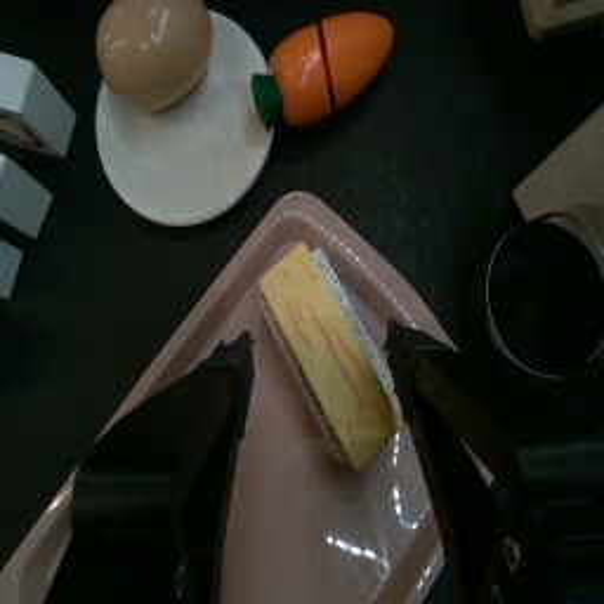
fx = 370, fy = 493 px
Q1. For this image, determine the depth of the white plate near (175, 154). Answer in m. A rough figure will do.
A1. 0.21 meters

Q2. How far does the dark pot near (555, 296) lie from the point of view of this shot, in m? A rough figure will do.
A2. 0.19 meters

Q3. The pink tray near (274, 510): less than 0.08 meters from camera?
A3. no

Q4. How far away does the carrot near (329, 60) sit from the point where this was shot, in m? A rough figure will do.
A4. 0.19 meters

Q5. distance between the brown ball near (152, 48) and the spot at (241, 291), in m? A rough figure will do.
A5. 0.10 meters

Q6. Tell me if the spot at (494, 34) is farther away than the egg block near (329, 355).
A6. yes

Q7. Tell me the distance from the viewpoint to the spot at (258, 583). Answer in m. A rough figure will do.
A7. 0.18 meters

